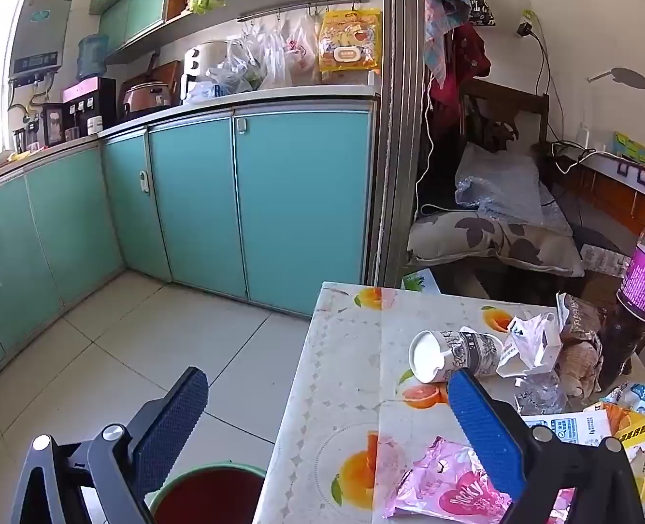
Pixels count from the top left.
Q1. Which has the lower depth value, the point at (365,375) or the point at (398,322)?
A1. point at (365,375)

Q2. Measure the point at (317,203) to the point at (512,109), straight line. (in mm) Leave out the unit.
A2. 868

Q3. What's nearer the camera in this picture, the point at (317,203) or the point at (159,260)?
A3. point at (317,203)

